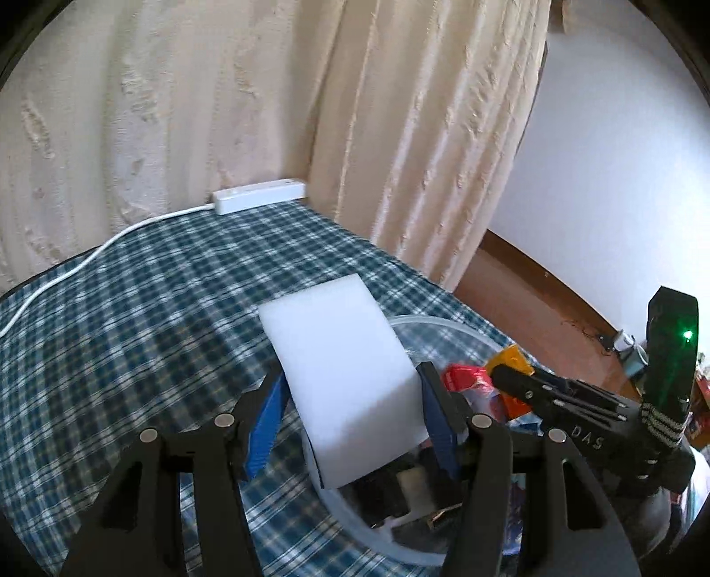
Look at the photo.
For my depth test, please say which of the white sponge block near (341, 377) and the white power strip near (259, 194) is the farther object.
The more distant is the white power strip.

The surface at (423, 237) and the surface at (340, 254): which one is nearer to the camera?
The surface at (340, 254) is nearer.

Checking: how far is the curtain near (177, 111) from my camera right now (centimetres)?
Depth: 25.3 cm.

The surface at (289, 90) is how far from the camera (centimetres)?
Around 35.0 cm.

How distant is the white sponge block near (341, 377) from the white power strip near (259, 194) (centimetres)?
Somewhere around 41.3 cm.

Of the surface at (353, 262) and the surface at (230, 369), which one is farther from the camera?
I think the surface at (353, 262).

What's the depth to the surface at (129, 303) (centimetres)?
23.1 cm, roughly.

Please estimate how far the surface at (219, 320) lies from the curtain near (177, 111). In centimetres, please.
~29.9 cm

